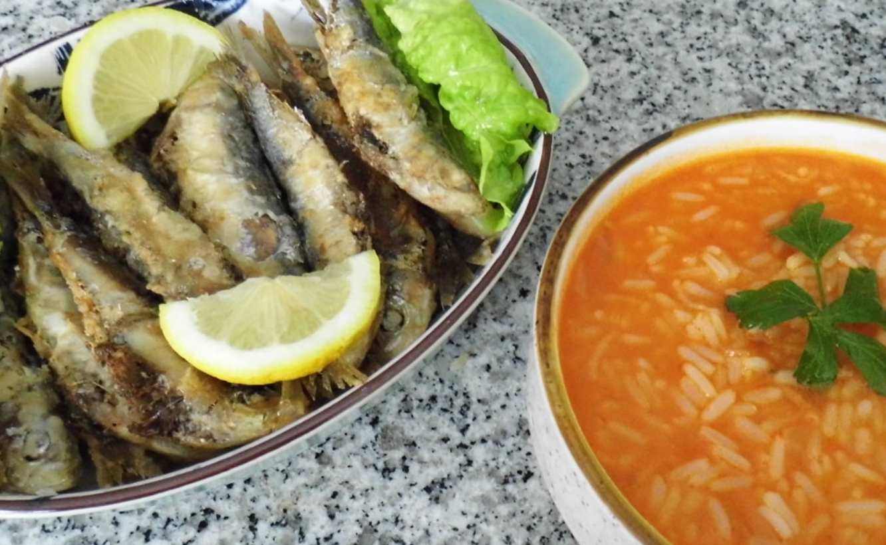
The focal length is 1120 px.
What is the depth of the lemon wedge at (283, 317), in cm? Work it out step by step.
Endpoints: (164, 338), (381, 286)
Physical size ≈ 5.9 cm
Apparent size = √((381 − 164)² + (338 − 286)²) = 223 px
Distance from the camera = focal length × physical size ÷ apparent size = 1120 × 5.9 ÷ 223 = 29.6 cm
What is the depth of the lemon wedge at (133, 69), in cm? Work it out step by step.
Endpoints: (73, 136), (213, 26)
Physical size ≈ 5.6 cm
Apparent size = √((213 − 73)² + (136 − 26)²) = 178 px
Distance from the camera = focal length × physical size ÷ apparent size = 1120 × 5.6 ÷ 178 = 35.2 cm
